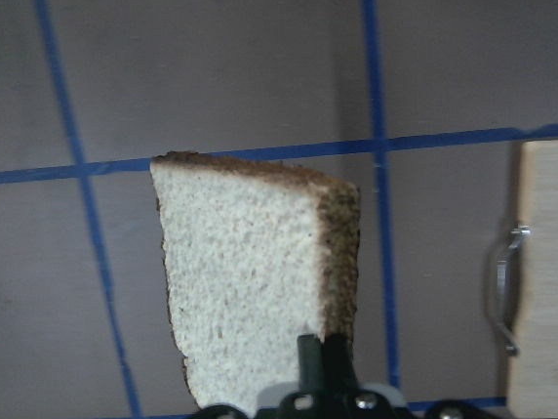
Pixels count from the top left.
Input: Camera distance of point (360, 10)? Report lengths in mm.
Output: Somewhere near 327 millimetres.
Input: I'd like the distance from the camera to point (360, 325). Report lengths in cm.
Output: Its depth is about 39.4 centimetres.
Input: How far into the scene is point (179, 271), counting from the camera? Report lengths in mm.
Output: About 212 millimetres.
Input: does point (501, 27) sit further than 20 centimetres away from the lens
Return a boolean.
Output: True
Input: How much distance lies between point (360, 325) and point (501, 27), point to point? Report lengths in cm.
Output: Close to 26.0 centimetres.
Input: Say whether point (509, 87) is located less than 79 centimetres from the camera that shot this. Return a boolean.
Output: True
